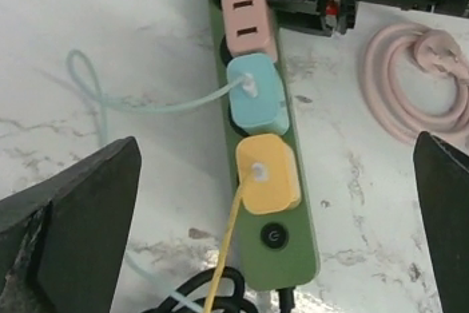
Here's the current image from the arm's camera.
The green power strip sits thirty-two centimetres from the camera.
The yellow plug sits twenty-nine centimetres from the camera.
